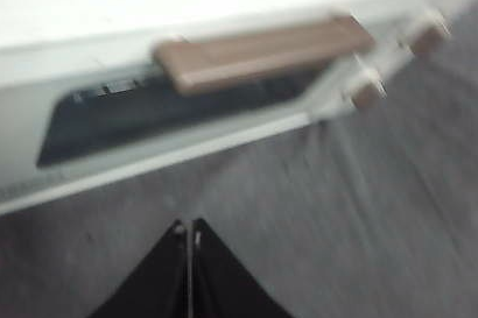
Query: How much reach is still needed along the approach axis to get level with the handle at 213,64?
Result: About 12.5 centimetres, forward only.
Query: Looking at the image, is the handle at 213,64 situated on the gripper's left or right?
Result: Confirmed: right.
